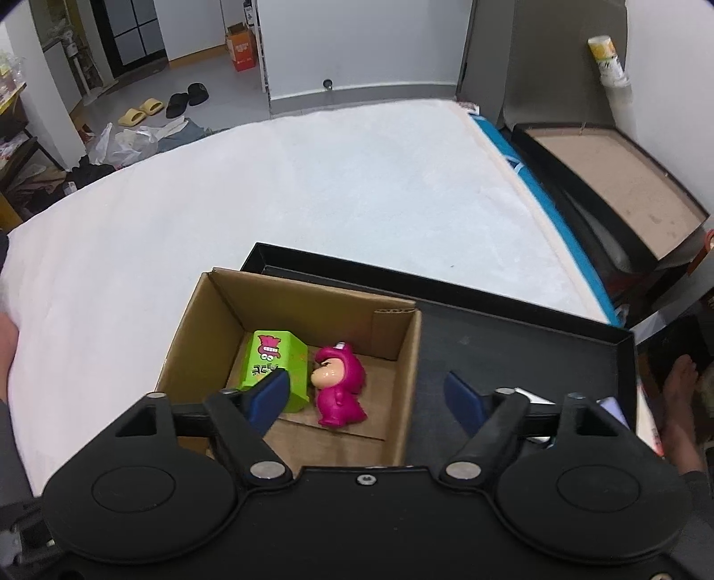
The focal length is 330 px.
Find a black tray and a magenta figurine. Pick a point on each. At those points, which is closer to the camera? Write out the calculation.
Black tray: at (513, 326), depth: about 30.1 cm
Magenta figurine: at (339, 388), depth: about 23.4 cm
Compare the depths: 23.4 < 30.1
Closer: magenta figurine
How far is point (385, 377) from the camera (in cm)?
26.7
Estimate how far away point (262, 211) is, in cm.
38.2
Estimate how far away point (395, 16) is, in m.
0.999
